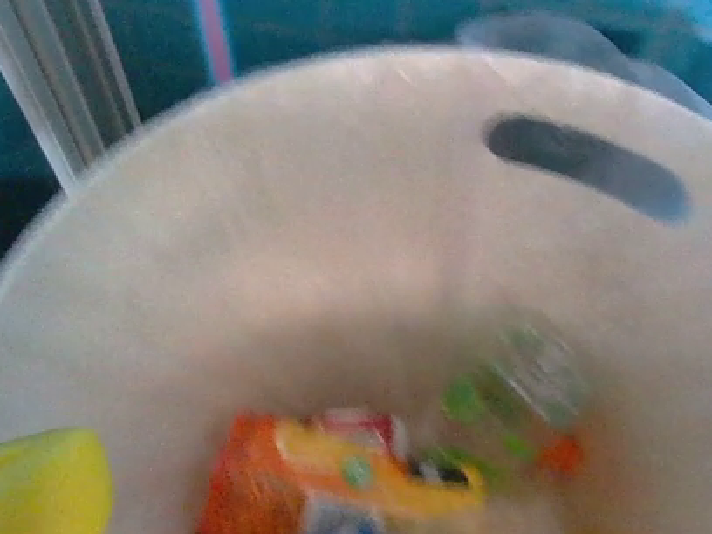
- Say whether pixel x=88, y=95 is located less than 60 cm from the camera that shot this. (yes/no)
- Yes
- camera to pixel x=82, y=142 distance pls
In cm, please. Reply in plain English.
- Pixel x=82, y=142 sits about 38.5 cm away.
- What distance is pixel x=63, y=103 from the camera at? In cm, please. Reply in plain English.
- I'd estimate 36.3 cm.
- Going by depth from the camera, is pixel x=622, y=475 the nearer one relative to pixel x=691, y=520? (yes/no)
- No
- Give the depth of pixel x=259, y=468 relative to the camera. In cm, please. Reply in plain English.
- 31.2 cm.
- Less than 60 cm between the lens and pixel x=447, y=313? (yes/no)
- Yes
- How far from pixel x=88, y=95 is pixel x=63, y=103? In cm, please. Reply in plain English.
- Around 1.3 cm, point to point.
